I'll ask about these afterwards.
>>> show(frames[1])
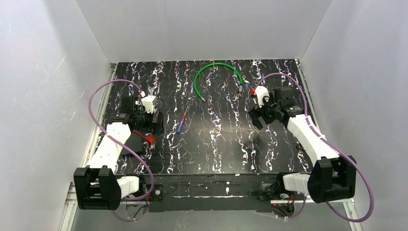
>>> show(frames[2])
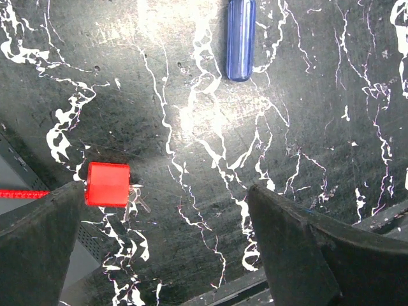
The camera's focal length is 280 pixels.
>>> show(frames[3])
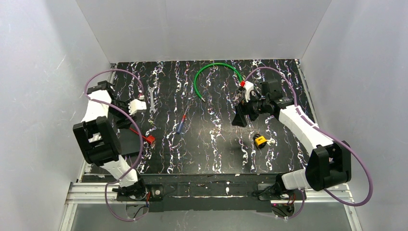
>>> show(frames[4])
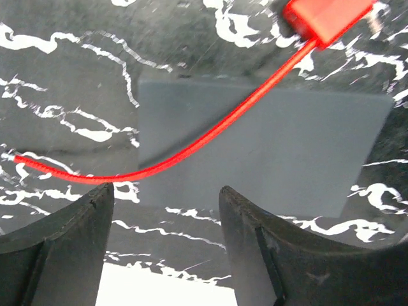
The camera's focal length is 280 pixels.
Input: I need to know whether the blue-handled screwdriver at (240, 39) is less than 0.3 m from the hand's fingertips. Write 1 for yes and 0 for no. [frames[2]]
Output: 1
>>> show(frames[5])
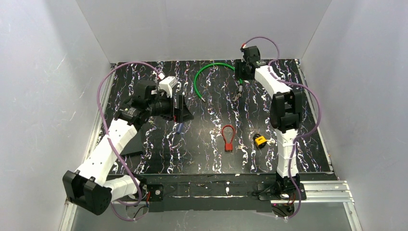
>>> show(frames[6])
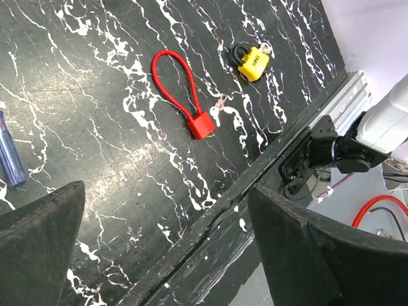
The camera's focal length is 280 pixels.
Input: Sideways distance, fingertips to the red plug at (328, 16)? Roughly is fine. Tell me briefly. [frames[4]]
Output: Looks like 0.09 m right.
